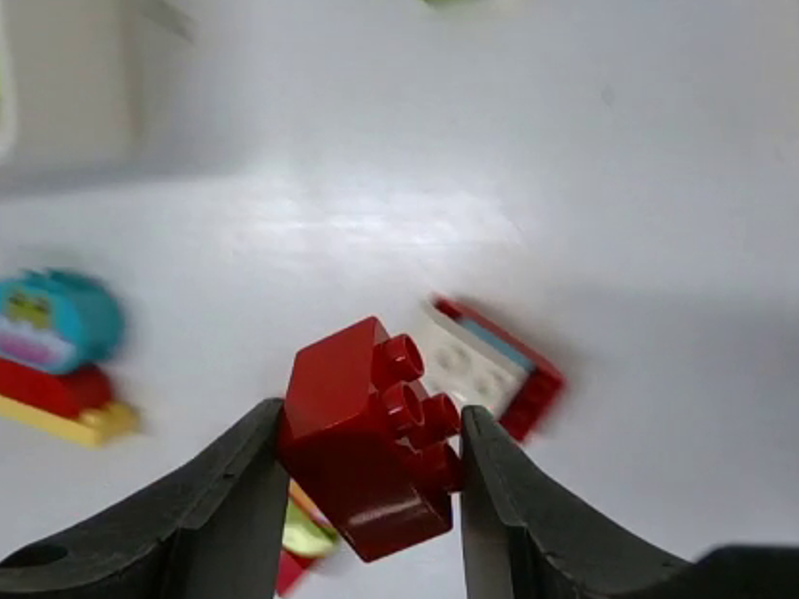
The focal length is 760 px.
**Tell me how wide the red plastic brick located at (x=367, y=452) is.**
about 3.0 centimetres

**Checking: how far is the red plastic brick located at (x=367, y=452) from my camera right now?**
about 13.1 centimetres

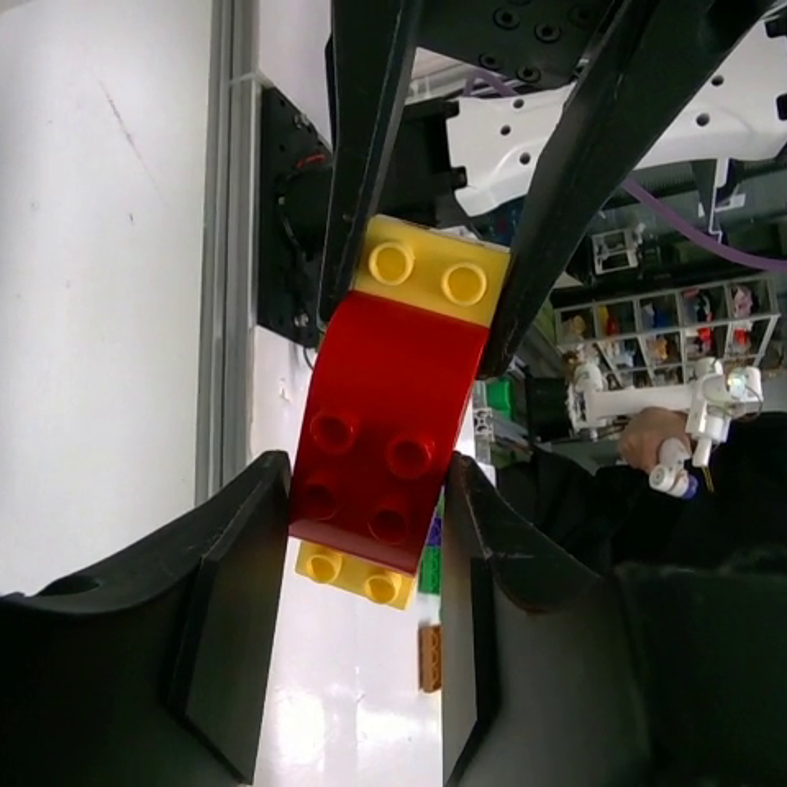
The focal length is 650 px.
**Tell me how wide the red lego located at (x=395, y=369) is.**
about 3.1 centimetres

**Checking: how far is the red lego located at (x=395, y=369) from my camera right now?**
about 13.2 centimetres

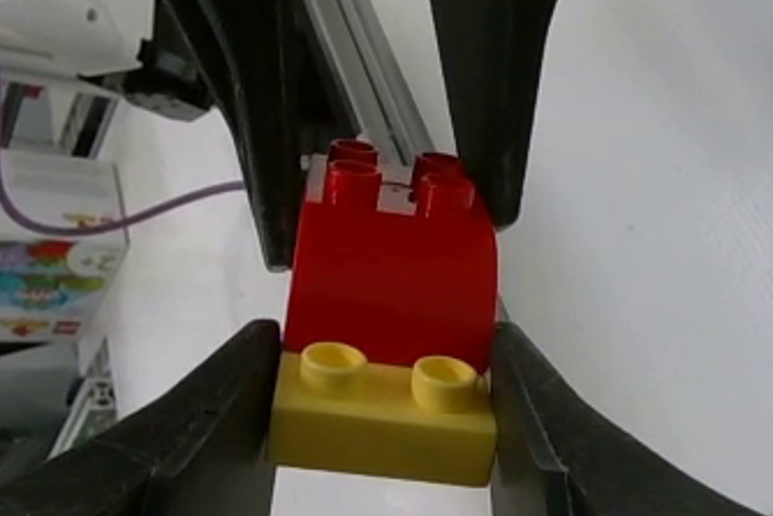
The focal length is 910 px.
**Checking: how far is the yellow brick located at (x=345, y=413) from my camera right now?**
about 12.2 centimetres

